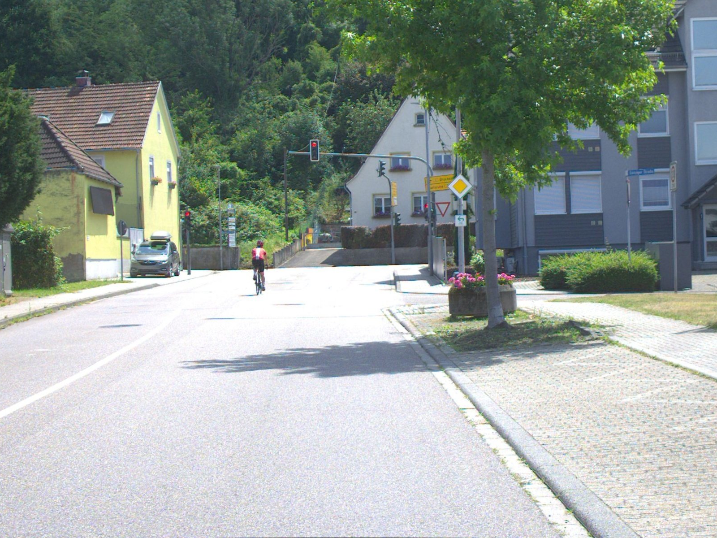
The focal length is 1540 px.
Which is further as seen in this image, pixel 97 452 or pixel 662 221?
pixel 662 221

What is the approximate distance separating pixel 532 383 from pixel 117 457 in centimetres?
594

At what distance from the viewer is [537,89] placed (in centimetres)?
2102

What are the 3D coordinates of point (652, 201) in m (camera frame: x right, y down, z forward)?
(10.53, -2.42, 55.21)

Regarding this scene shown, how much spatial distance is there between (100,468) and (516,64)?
12382 millimetres

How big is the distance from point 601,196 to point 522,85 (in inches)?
1383

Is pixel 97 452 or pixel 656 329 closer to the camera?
pixel 97 452

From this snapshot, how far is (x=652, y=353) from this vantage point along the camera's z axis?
57.7 ft

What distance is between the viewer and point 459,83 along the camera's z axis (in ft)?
76.2

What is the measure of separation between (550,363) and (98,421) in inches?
254

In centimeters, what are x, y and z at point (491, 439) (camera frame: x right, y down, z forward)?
(103, 131, 1194)

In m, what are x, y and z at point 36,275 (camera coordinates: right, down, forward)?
(-10.27, 0.19, 48.80)

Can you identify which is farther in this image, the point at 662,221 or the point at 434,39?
the point at 662,221

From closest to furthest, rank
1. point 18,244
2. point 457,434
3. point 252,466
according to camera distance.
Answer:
point 252,466 → point 457,434 → point 18,244

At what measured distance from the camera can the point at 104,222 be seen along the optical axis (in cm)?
6425

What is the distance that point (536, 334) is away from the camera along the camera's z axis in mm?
21426

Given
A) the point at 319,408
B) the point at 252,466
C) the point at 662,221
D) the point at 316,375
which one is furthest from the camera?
the point at 662,221

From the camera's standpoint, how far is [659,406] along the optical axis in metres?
13.0

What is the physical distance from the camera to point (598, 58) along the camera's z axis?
2150 centimetres

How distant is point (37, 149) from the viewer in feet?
137

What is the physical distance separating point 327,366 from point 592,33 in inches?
258

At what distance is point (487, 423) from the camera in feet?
42.9

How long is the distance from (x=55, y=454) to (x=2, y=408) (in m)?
3.73
